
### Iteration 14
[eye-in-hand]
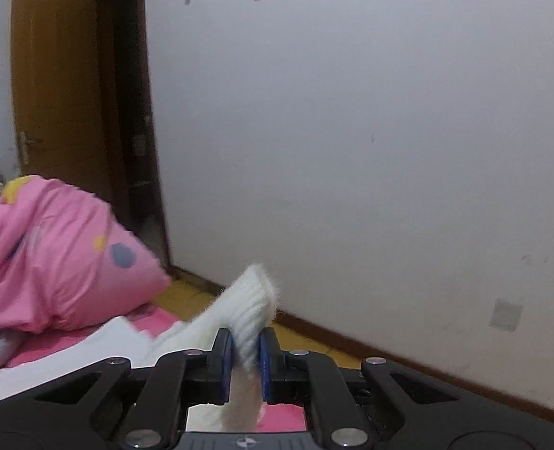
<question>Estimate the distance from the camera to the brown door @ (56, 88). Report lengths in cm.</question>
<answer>181.8 cm</answer>
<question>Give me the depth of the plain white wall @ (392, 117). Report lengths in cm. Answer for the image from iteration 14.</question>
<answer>92.6 cm</answer>
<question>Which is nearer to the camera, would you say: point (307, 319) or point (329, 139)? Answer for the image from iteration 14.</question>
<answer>point (329, 139)</answer>

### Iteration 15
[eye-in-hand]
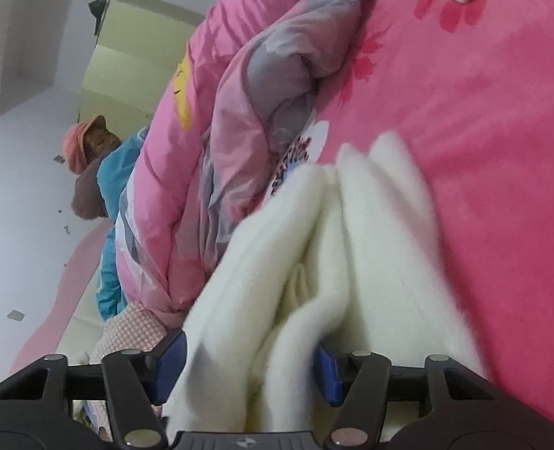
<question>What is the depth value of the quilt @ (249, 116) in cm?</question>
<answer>57.4 cm</answer>
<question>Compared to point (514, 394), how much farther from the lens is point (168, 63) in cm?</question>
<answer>204.6 cm</answer>
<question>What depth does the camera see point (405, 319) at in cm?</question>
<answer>11.9 cm</answer>
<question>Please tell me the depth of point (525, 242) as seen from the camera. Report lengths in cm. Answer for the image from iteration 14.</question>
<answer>75.5 cm</answer>
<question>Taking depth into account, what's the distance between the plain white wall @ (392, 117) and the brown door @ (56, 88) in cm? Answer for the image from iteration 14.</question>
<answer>200.9 cm</answer>
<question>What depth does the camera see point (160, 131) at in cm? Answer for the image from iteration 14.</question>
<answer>171.9 cm</answer>
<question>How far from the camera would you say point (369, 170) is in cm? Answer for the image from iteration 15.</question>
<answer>17.7 cm</answer>
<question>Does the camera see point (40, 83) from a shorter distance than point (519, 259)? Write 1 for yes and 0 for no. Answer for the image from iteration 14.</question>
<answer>0</answer>
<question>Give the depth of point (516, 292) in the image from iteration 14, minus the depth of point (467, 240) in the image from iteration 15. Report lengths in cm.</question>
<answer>64.3 cm</answer>
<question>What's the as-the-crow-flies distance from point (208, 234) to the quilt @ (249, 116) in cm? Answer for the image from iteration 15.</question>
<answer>28.5 cm</answer>
